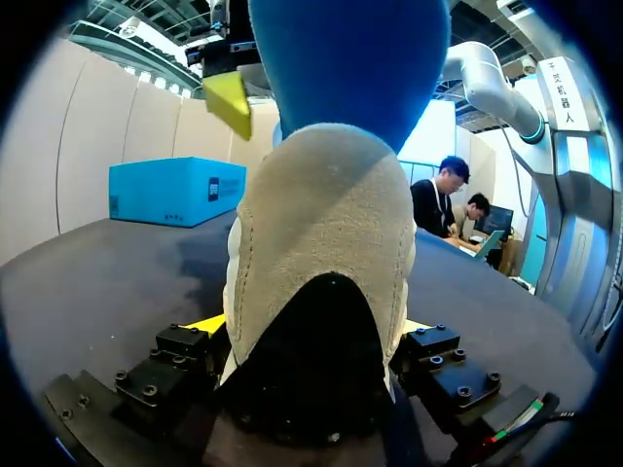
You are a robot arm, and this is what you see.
i need the depth for point (x=469, y=127)
A: 0.25 meters
B: 0.98 meters
C: 0.49 meters
D: 1.97 meters
Answer:
D
Roughly how far is point (x=183, y=125) from point (x=296, y=291) in the actual scene?
A: 2.78 meters
B: 1.36 meters
C: 5.69 meters
Answer:
A
Range to point (x=263, y=130)?
A: 1.21 meters
B: 2.31 meters
Answer:
B
Does point (x=296, y=291) fall at a range of less than 0.09 meters from the camera?
A: Yes
B: No
Answer:
A
